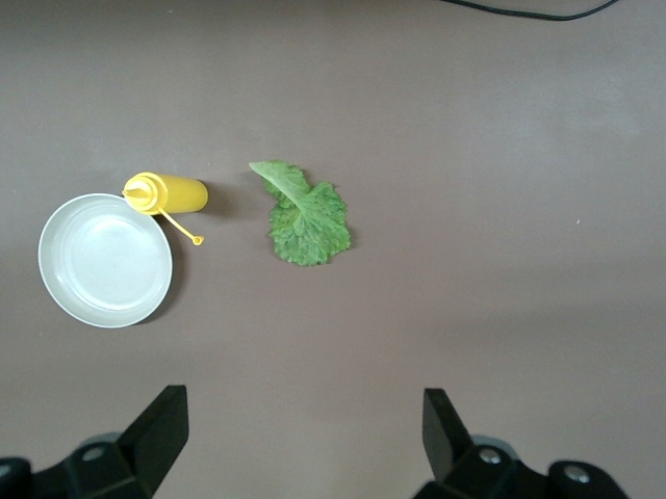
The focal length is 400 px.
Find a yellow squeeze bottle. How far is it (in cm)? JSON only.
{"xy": [151, 192], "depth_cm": 43.8}
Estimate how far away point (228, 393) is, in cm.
62.6
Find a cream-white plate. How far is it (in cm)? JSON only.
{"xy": [105, 254], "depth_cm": 59.6}
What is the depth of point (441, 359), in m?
0.604
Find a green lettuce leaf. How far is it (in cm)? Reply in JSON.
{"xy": [308, 233], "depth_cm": 57.1}
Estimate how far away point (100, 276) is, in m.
0.600
